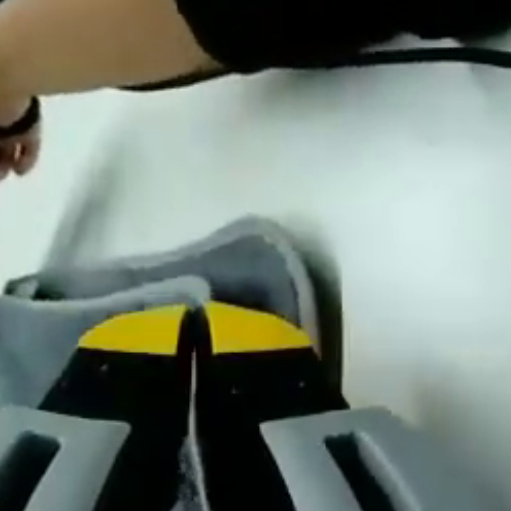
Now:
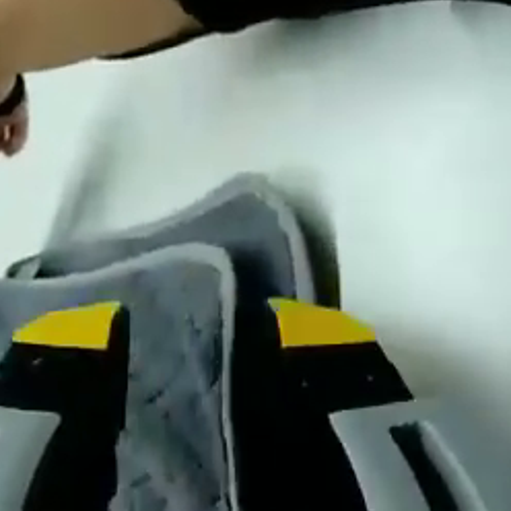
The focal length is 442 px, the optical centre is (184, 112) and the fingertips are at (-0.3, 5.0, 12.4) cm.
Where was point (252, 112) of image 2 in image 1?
[260, 153]
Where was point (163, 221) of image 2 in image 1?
[168, 254]
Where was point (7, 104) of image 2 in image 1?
[20, 124]
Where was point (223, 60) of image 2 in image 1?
[234, 101]
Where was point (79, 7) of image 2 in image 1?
[99, 37]
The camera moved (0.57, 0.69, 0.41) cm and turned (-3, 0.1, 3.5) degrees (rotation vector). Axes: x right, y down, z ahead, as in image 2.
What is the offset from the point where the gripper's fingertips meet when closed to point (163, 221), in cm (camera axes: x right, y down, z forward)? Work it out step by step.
In image 1: (168, 254)
Lens distortion: small
Without the rotation = (168, 254) rotated by (3, -0.1, -3.5) degrees = (175, 230)
Shift in x = 175 - 163 = 12 px
Pixels from centre = 175 - 184 = -9 px
Depth = (focal length * move right - pixels from centre * move ahead) / shift = (442 * 0.57 - (-9) * 0.41) / 12 = (251.94 - (-3.69)) / 12 = 255.63 / 12 = 21.3 cm
Right of the camera = (x - centre x) * depth / focal length = (163 - 184) * 21.3 / 442 = -1.0 cm
Down from the camera = (y - centre y) * depth / focal length = (221 - 112) * 21.3 / 442 = 5.3 cm
Offset = (right, down, depth) - fingertips = (-1.0, 5.3, 21.3) - (-0.3, 5.0, 12.4) = (-0.7, 0.3, 8.9) cm
Would closing now pinch that exact spot? no
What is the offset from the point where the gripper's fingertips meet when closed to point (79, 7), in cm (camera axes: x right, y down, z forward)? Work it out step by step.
In image 1: (99, 37)
Lens distortion: too large to triangulate
Estimated depth ~ 20.4 cm
Right of the camera ~ -5.1 cm
Down from the camera ~ -5.1 cm
Offset = (right, down, depth) - fingertips = (-5.1, -5.1, 20.4) - (-0.3, 5.0, 12.4) = (-4.8, -10.1, 8.0) cm
Would closing now pinch that exact spot? no
